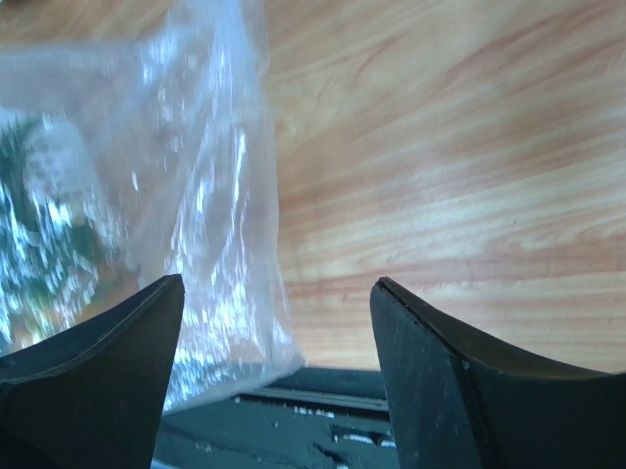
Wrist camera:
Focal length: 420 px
### Determine whether the surface at (x=394, y=140) is positioned farther from the camera than the surface at (x=237, y=235).
no

### Are the camera and the surface at (x=182, y=159) separated by more than 0.1 m?
yes

### What's the depth to the surface at (x=100, y=448) in meters? Digits only.
0.078

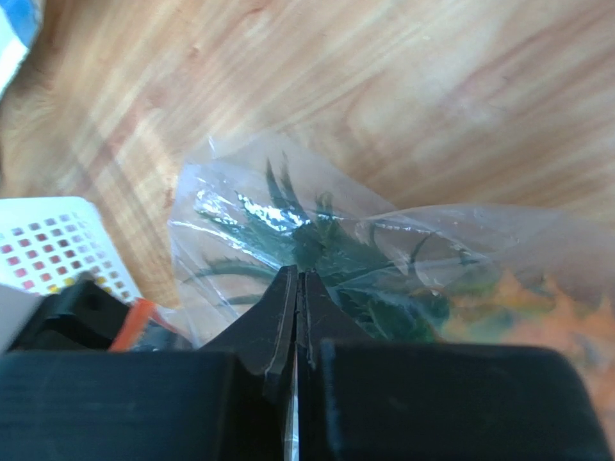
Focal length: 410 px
### Determine whether the surface at (x=323, y=120) is positioned farther from the camera than the surface at (x=583, y=226).
yes

### Are the camera and the surface at (x=32, y=252) separated by more than 0.1 m?
yes

### What's the depth to the surface at (x=101, y=187) in meters? Digits only.
0.361

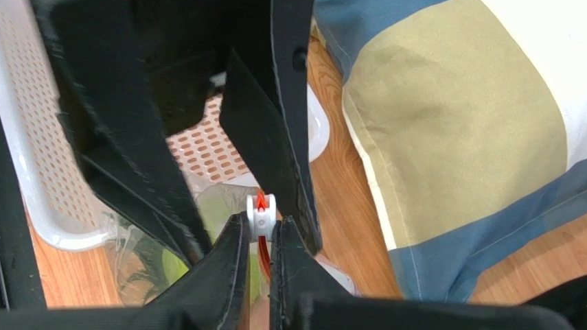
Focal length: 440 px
### Determine whether the surface at (x=386, y=277) is positioned farther from the camera than the surface at (x=515, y=173).
yes

### Are the camera and the surface at (x=494, y=79) separated by more than 0.2 m?
yes

### What's the depth to the surface at (x=394, y=33) in meters? Digits only.
0.427

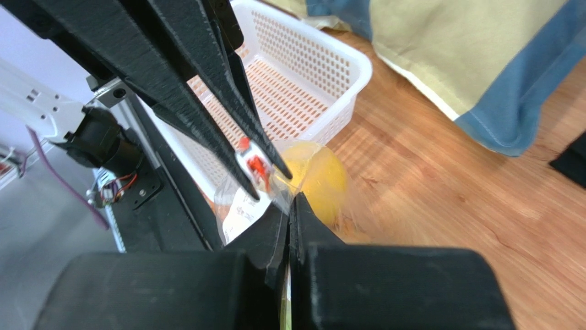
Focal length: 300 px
### Determine whether the surface at (x=306, y=211) is positioned farther from the camera than the surface at (x=104, y=155).
no

### Are the camera and the surface at (x=561, y=222) separated by more than 0.1 m?
yes

### What's the depth to the surface at (x=433, y=136) in meters? Digits only.
0.404

